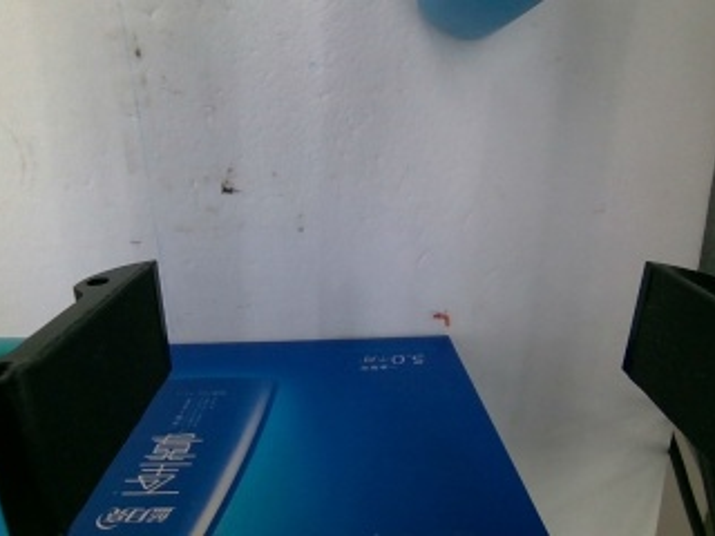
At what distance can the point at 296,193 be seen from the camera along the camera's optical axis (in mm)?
248

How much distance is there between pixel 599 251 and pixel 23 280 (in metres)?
0.31

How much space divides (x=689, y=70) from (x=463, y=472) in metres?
0.23

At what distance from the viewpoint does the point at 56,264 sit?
0.25 metres

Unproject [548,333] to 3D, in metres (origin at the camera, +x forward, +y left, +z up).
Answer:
(0.273, -0.107, -0.037)

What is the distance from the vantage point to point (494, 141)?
247 mm

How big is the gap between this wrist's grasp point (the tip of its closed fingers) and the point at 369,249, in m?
0.14

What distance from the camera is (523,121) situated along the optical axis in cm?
24.5

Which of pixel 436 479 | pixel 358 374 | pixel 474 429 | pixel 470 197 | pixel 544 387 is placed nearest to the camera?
pixel 436 479

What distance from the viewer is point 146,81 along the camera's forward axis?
232 mm

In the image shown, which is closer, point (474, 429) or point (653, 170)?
point (474, 429)

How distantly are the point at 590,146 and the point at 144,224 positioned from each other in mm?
234

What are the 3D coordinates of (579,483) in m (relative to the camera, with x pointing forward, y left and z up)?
(0.296, -0.136, -0.132)

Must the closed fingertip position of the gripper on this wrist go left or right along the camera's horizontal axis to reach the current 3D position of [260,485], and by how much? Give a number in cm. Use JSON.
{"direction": "left", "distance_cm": 4.2}

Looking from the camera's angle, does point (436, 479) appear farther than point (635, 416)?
No

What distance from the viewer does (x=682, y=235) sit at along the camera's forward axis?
0.865 feet

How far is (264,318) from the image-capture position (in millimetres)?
263

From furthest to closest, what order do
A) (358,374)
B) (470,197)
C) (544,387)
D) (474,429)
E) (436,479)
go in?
(544,387) > (470,197) > (358,374) > (474,429) > (436,479)

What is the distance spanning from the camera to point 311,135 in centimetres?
24.2

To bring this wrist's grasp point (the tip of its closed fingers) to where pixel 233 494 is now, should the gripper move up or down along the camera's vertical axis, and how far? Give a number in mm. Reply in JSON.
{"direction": "down", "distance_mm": 68}

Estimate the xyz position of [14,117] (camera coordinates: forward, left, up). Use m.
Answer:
(0.234, 0.169, 0.074)

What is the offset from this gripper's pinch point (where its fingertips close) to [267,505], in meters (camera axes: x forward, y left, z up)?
(0.041, 0.038, -0.070)

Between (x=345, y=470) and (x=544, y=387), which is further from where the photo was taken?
(x=544, y=387)

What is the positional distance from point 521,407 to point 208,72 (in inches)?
9.78

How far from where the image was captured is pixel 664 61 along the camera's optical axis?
9.50 inches

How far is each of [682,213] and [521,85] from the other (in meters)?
0.11
